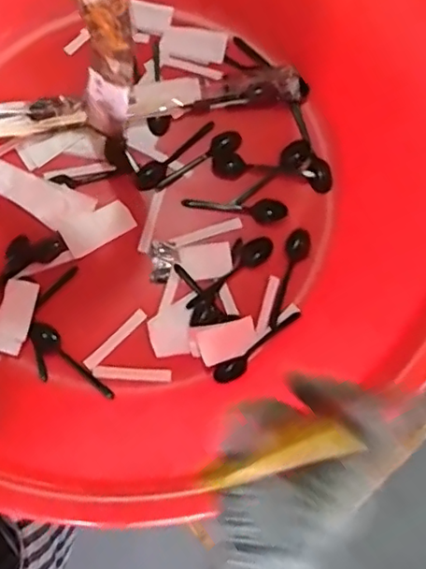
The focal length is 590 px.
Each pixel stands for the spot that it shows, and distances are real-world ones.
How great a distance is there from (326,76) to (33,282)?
0.432 meters

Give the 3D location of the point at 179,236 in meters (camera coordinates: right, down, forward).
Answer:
(-0.043, -0.059, 0.706)

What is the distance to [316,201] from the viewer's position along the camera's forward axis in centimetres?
73.4

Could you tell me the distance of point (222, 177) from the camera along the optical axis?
0.724 meters

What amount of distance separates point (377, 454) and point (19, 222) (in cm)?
50.0

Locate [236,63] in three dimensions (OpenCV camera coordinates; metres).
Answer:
(0.028, -0.288, 0.757)

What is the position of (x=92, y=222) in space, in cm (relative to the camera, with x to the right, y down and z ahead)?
(-14.8, -7.7, 70.1)

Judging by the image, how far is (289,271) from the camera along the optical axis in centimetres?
71.6

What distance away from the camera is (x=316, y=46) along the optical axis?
708mm

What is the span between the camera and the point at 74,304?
2.242 ft

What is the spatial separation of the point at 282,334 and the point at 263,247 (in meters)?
0.103

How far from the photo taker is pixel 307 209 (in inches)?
28.77

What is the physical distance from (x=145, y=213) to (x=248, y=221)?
0.415ft

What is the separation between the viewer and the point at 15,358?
66.5 cm

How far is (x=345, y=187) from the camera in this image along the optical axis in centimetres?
69.6

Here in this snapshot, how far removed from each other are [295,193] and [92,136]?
10.36 inches

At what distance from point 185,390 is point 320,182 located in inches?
12.02

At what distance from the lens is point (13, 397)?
2.159ft
